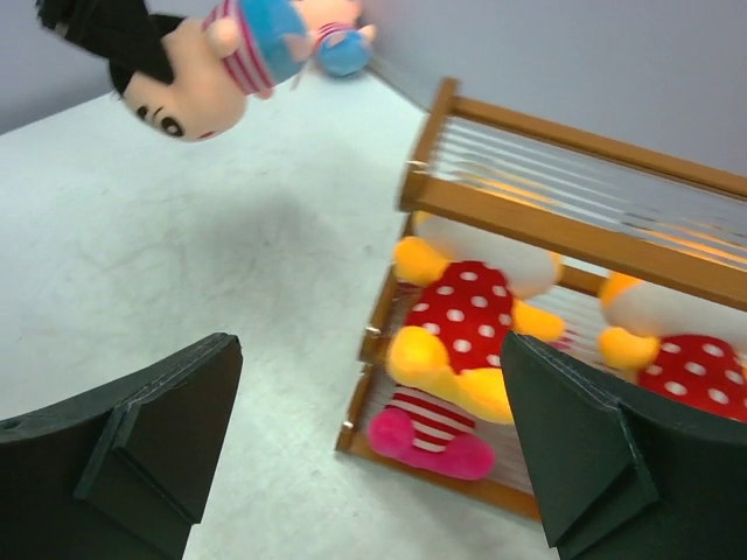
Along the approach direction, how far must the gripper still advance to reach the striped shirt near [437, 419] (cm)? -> approx. 8.1 cm
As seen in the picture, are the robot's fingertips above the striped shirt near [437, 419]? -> yes
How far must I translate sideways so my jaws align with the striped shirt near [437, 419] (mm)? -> 60 mm to the right
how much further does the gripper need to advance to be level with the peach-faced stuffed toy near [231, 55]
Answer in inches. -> approx. 11.7 in
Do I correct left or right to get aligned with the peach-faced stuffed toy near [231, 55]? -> left
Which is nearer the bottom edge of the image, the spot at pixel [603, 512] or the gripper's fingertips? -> the spot at pixel [603, 512]
